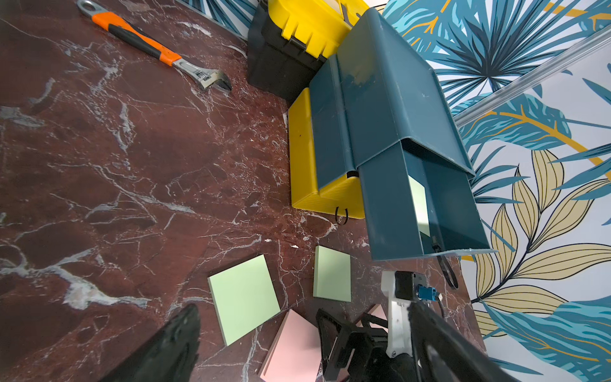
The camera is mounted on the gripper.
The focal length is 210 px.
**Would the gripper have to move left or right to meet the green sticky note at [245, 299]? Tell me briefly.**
Left!

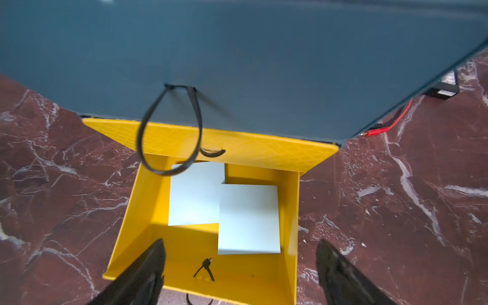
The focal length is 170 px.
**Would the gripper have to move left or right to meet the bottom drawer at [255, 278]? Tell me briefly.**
Right!

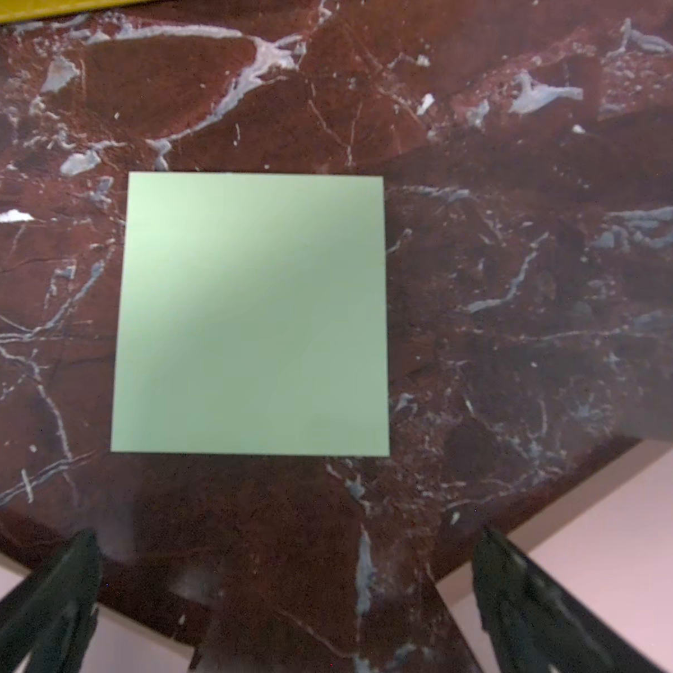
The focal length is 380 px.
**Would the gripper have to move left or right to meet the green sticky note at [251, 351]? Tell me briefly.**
Left!

